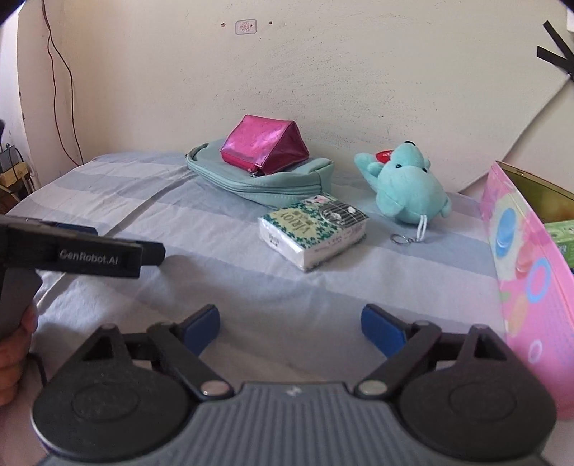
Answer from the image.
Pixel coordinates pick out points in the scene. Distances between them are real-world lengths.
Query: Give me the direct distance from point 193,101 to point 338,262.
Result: 37.8 cm
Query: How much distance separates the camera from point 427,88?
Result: 27.3 cm
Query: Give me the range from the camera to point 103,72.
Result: 38.0 cm
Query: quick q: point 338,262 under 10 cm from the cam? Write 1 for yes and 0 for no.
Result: 0
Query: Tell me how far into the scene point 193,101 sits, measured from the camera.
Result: 38.6 cm
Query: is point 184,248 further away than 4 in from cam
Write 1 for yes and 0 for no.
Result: 1
